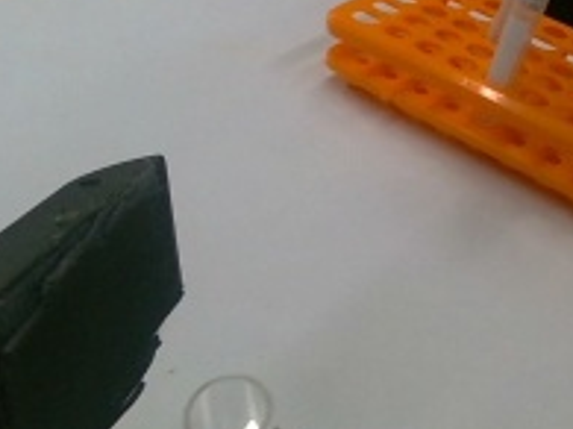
Estimate the distance between the camera and the spot at pixel (357, 66). Give it in mm. Answer in JSON. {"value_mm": 383}
Distance of the spot at pixel (439, 86) from the lens in mm? Answer in JSON. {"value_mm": 338}
So how far is the spot at pixel (271, 113) from the spot at pixel (568, 69) in mm? Answer in JSON. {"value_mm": 177}
